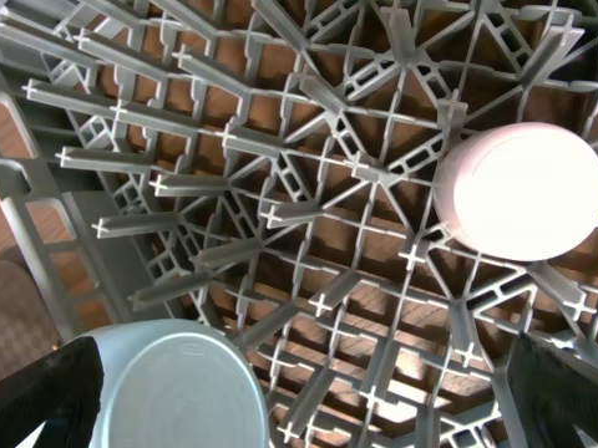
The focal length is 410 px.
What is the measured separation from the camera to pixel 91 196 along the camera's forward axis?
1.087 ft

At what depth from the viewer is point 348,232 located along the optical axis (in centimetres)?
29.3

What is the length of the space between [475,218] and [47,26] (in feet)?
1.23

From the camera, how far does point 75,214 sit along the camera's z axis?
0.31 meters

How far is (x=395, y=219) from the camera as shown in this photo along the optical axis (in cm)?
27.9

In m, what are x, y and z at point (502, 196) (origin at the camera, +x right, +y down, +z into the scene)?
(0.085, -0.012, 0.167)

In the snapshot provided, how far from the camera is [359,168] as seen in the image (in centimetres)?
26.7

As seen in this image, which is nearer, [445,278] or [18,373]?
[18,373]

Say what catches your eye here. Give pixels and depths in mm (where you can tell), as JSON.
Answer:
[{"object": "bowl", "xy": [175, 388]}, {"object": "pink cup", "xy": [522, 188], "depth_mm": 163}]

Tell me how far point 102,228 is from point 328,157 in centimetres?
15.3

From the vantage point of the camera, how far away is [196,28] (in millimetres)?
290

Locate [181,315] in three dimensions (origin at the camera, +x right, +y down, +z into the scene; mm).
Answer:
(-98, 77, 341)

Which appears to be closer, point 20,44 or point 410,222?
point 410,222

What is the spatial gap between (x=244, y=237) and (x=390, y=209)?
11.0 centimetres

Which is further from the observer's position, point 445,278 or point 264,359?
point 264,359

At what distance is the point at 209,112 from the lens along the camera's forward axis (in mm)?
322

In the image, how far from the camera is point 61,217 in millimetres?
305

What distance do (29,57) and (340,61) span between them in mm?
266
